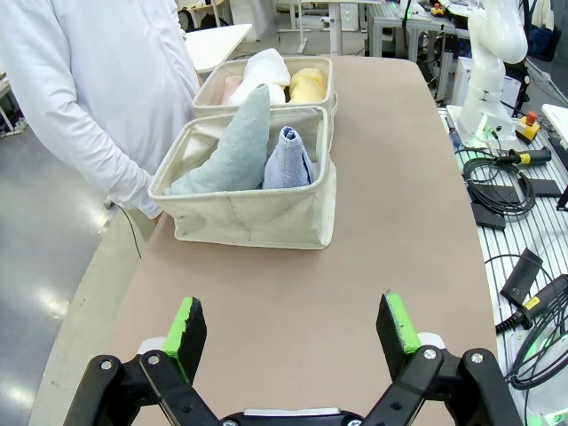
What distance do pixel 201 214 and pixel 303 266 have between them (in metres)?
0.180

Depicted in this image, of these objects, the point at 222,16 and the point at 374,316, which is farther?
the point at 222,16

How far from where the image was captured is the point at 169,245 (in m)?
0.555

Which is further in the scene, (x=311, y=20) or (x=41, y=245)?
(x=311, y=20)

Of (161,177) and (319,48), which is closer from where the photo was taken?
(161,177)

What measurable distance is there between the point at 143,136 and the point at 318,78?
0.429 meters

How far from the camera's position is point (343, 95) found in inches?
32.42

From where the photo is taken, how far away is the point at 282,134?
0.386 meters

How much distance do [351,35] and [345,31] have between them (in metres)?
0.208

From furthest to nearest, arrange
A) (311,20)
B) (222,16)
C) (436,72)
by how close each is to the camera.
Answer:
(311,20) → (222,16) → (436,72)

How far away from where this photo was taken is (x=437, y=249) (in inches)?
19.37

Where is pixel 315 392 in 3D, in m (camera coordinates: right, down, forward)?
(0.043, 0.230, 0.376)

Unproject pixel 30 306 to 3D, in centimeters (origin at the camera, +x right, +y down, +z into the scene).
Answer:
(-155.6, 55.8, 149.6)

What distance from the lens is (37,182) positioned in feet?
7.573

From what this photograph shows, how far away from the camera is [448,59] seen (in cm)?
217.0

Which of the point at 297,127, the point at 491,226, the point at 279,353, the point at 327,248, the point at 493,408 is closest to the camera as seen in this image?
the point at 493,408

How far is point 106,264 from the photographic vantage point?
1.649 m

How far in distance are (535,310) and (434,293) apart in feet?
0.982

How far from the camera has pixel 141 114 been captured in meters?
0.638

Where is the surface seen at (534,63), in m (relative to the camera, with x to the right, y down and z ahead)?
(3.451, -2.092, 3.050)

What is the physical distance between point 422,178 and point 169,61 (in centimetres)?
61.8

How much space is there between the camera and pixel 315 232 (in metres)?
0.495

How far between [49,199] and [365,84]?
2.485 m
